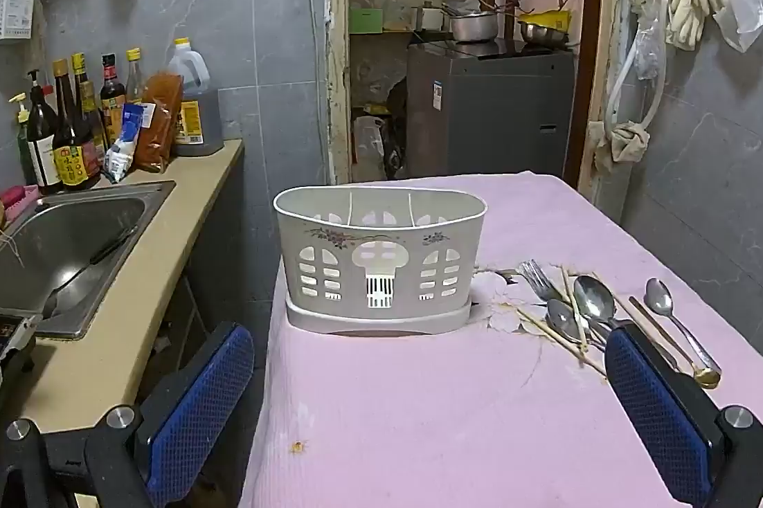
Grasp planning: width of the white utensil holder located at x=372, y=259? [meters] Format: JSON
Answer: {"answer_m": 0.175}
Looking at this photo, is the metal spoon located at x=657, y=296 or the white utensil holder located at x=372, y=259 farther from where the picture was taken? Format: JSON
Answer: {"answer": "metal spoon"}
How far would I have to move to get from the white utensil holder located at x=372, y=259 to the metal spoon located at x=657, y=296 in a straight line? [meters] Format: JSON
Answer: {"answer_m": 0.313}
